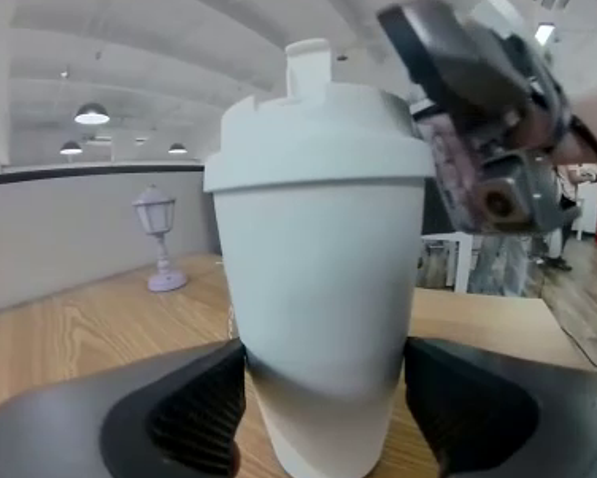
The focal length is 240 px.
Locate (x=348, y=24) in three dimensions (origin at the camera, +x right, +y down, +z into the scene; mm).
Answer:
(684, -3341, 2869)

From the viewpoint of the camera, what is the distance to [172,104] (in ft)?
17.955

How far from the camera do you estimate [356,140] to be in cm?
5.0

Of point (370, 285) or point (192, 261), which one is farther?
point (192, 261)

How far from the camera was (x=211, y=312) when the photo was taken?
0.345 metres

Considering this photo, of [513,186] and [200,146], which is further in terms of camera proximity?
[200,146]

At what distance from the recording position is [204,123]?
20.397 feet

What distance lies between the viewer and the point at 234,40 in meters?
3.630

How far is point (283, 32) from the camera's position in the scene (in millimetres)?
3547

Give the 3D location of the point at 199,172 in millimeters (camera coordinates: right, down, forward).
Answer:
(-309, -202, 707)

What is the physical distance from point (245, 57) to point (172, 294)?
559.0 centimetres

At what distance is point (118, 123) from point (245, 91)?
3.345m

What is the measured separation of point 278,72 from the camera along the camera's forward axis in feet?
16.540

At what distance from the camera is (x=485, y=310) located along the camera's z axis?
10.40 inches

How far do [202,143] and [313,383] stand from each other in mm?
7393

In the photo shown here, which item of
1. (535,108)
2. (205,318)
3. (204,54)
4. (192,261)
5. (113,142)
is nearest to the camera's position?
(535,108)

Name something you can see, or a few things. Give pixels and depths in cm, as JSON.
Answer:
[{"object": "smooth white bottle", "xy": [311, 253], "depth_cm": 5.9}]

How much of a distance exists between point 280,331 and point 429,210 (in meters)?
0.134
